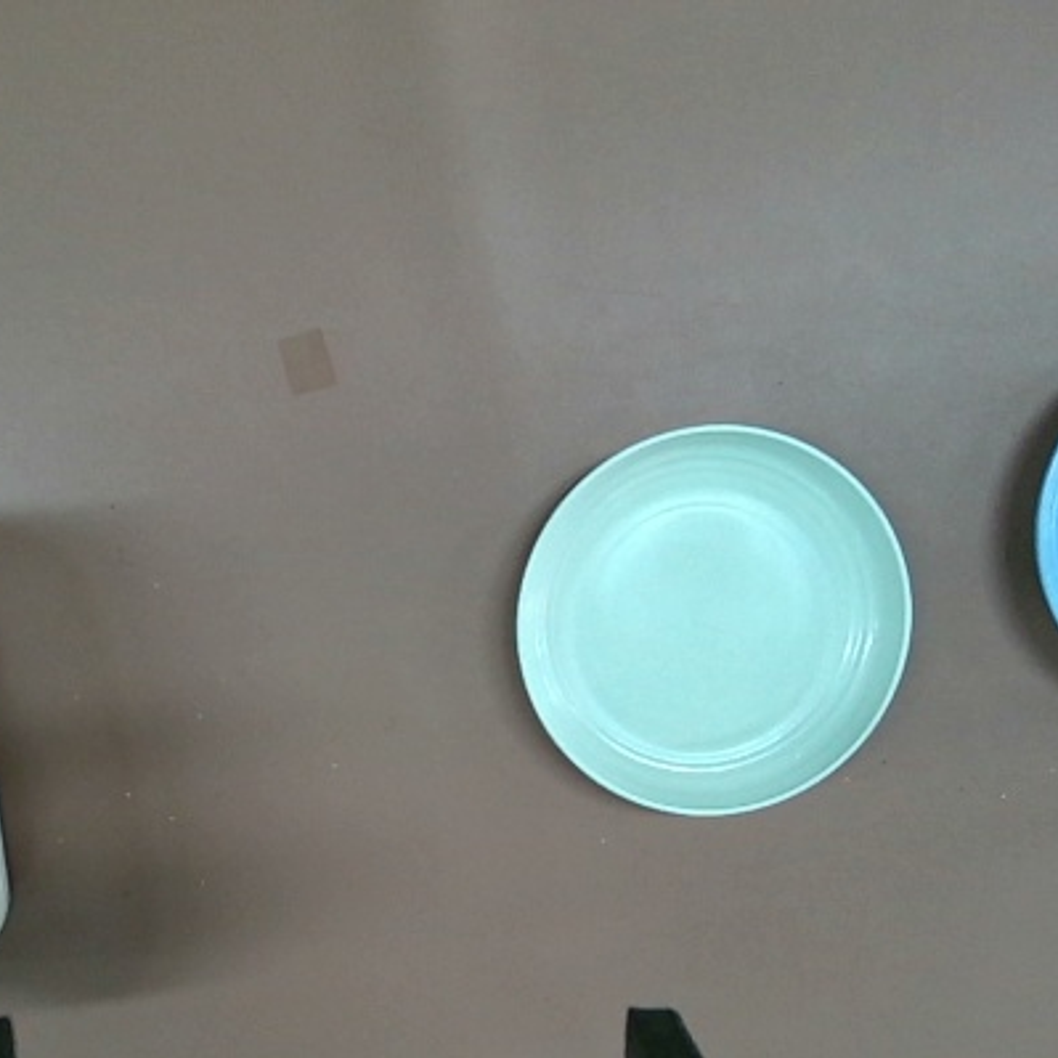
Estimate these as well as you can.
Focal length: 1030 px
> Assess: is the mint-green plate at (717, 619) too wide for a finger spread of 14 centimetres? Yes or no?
yes
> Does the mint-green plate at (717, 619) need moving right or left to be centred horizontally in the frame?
left
